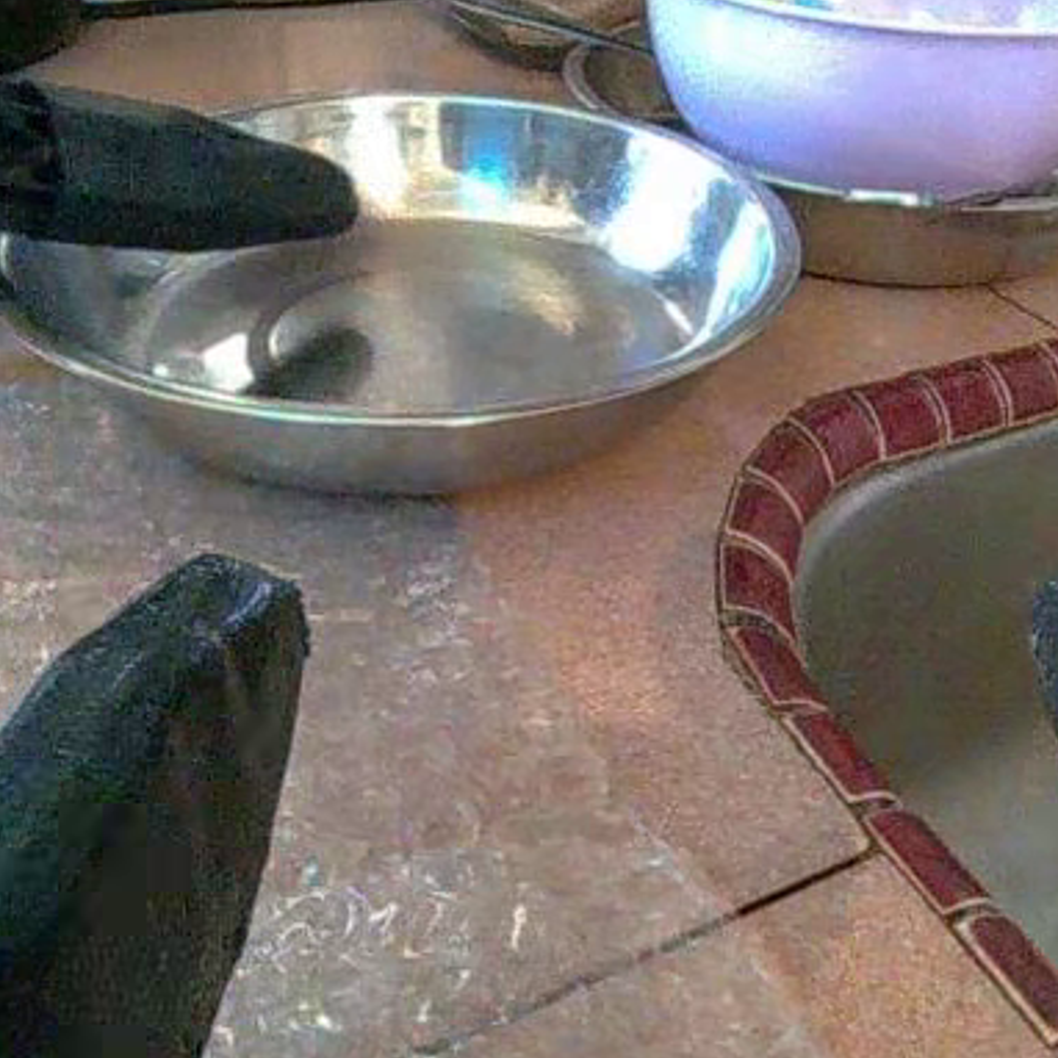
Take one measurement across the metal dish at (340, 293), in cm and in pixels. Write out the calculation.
Real size ≈ 14.4 cm
Endpoints: (9, 293), (785, 293)
Apparent size = 785 − 9 = 776 px
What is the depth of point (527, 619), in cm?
18.4
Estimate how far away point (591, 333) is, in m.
0.253
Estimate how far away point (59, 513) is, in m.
0.200
